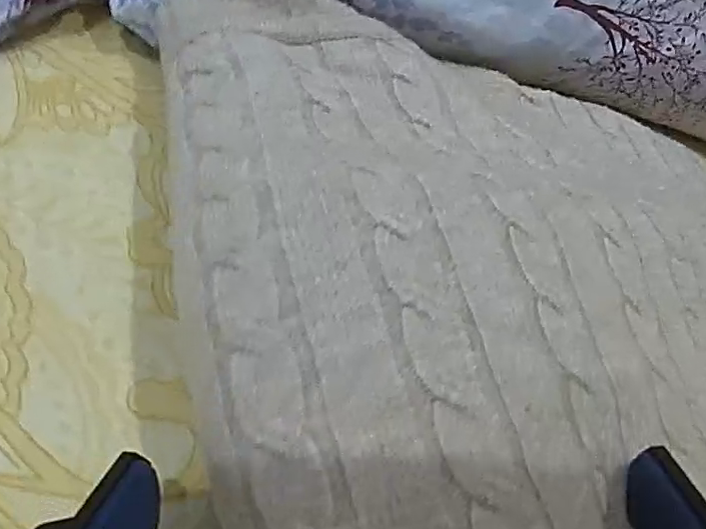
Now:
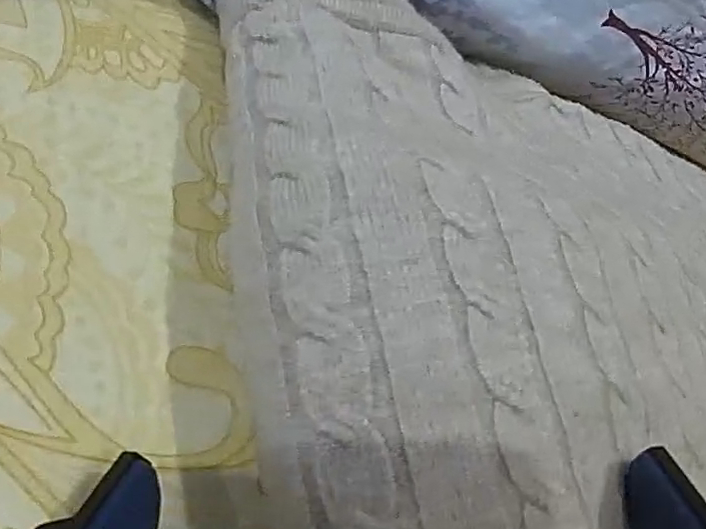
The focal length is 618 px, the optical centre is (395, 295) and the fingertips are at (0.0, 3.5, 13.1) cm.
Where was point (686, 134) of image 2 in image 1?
[672, 108]
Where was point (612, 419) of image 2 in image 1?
[573, 413]
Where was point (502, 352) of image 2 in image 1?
[441, 352]
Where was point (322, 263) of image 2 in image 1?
[251, 278]
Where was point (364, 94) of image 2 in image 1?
[301, 111]
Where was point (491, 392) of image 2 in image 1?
[429, 393]
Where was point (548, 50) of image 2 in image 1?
[503, 40]
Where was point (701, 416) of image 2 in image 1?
[688, 401]
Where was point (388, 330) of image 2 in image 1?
[317, 338]
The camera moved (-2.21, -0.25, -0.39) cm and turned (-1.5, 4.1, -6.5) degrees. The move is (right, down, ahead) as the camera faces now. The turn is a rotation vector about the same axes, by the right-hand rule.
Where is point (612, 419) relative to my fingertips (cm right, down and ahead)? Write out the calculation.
Match in image 1: (573, 413)
Lens distortion: noticeable, but triangulation still works here
Corrected for the turn = (573, 413) rotated by (1.5, -4.1, 6.5) degrees = (512, 411)
Disparity in x = 512 - 612 = -100 px
Pixels from centre = 512 - 395 = 117 px
Depth = (focal length · move right - pixels from centre · move ahead) / disparity = (618 · (-2.21) - 117 · (-0.39)) / (-100) = (-1365.78 - (-45.63)) / (-100) = -1320.15 / (-100) = 13.2 cm
Right of the camera ≈ 4.9 cm
Down from the camera ≈ 2.8 cm
Offset = (right, down, depth) - fingertips = (4.9, 2.8, 13.2) - (0.0, 3.5, 13.1) = (4.9, -0.7, 0.1) cm
Between the fingers? maybe
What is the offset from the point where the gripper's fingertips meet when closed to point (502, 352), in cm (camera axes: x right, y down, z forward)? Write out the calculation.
Match in image 1: (441, 352)
Lens distortion: small
Corrected for the turn = (441, 352) rotated by (1.5, -4.1, 6.5) degrees = (391, 338)
Disparity in x = 391 - 502 = -111 px
Pixels from centre = 391 - 395 = -4 px
Depth = (focal length · move right - pixels from centre · move ahead) / disparity = (618 · (-2.21) - (-4) · (-0.39)) / (-111) = (-1365.78 - 1.56) / (-111) = -1367.34 / (-111) = 12.3 cm
Right of the camera = (x - centre x) · depth / focal length = (502 - 395) · 12.3 / 618 = 2.1 cm
Down from the camera = (y - centre y) · depth / focal length = (352 - 295) · 12.3 / 618 = 1.1 cm
Offset = (right, down, depth) - fingertips = (2.1, 1.1, 12.3) - (0.0, 3.5, 13.1) = (2.1, -2.4, -0.8) cm
Between the fingers? no
